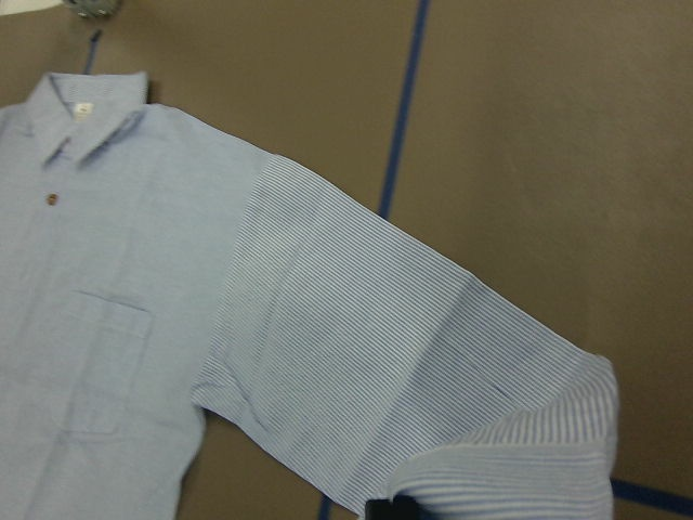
**Of the two, the spot at pixel (x=104, y=342) and the spot at pixel (x=59, y=43), which one is farther back? Answer in a sentence.**
That's the spot at pixel (x=59, y=43).

**Which lies at the greater depth: the spot at pixel (x=467, y=51) or the spot at pixel (x=552, y=332)? Answer in a sentence.**
That's the spot at pixel (x=467, y=51).

**How far is the spot at pixel (x=559, y=98) from me, looking through this camera? Answer in a sentence.**
It's about 368 millimetres away.

**Can you tell how far the spot at pixel (x=65, y=86) is from the camera? Tell me briefly.**
Depth: 583 millimetres.

**How far into the scene is the spot at pixel (x=631, y=117), counting from the camera? Tell me briefly.**
Around 345 millimetres.

**Length of the straight line joining the spot at pixel (x=104, y=342) and the spot at pixel (x=552, y=332)? Tell me briefly.**
Approximately 377 millimetres.

